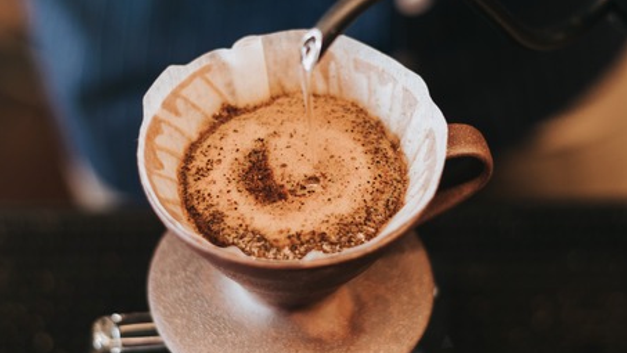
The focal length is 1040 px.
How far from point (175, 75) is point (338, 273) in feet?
0.45

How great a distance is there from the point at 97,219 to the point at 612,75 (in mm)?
686

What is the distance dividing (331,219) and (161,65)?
0.71m

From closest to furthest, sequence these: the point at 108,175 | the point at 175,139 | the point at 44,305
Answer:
the point at 175,139
the point at 44,305
the point at 108,175

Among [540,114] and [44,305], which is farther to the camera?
[540,114]

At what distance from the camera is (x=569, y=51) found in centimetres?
122

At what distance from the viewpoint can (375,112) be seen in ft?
1.87

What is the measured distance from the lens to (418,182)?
527 millimetres

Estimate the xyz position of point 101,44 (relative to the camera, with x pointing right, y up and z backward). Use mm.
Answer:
(-254, 158, -1255)

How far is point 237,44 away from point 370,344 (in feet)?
0.62

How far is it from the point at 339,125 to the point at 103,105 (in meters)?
0.77

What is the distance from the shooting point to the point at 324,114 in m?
0.58

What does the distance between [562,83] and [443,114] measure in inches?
30.4

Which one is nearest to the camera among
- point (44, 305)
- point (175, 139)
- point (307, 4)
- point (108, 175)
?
point (175, 139)

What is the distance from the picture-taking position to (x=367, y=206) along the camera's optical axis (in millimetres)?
550

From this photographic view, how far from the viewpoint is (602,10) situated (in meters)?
0.61

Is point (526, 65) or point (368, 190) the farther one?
point (526, 65)

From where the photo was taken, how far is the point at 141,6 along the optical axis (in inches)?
48.7

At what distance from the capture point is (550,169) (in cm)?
140

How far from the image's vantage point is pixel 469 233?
3.24ft

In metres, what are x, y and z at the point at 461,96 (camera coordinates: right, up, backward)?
(0.17, 0.09, -1.19)

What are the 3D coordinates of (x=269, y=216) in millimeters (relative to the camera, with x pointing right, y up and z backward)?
(-24, -22, -560)

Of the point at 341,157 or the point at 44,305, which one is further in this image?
the point at 44,305
